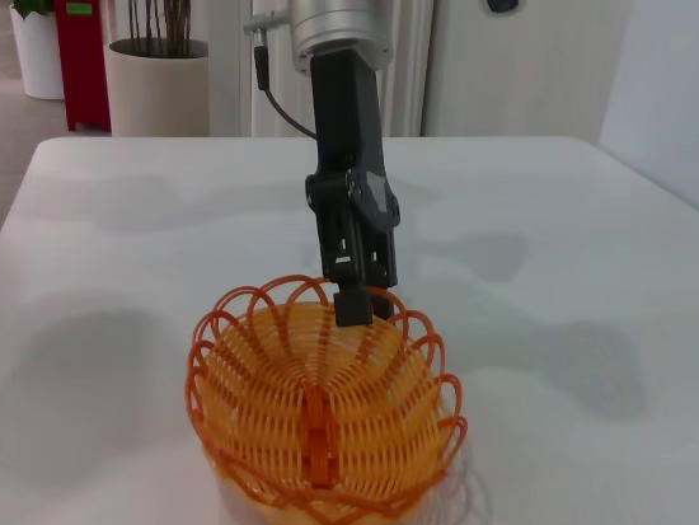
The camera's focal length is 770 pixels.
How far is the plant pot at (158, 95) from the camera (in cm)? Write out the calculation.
Actual span ≈ 28.5 cm
Edge pixels: (108, 88), (207, 88)
Span in pixels = 207 - 108 = 99 px
Depth = focal length * actual span / span in pixels = 770 * 28.5 / 99 = 221.7 cm
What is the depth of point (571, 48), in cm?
104.2
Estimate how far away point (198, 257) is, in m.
0.564
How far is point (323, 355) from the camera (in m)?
0.431
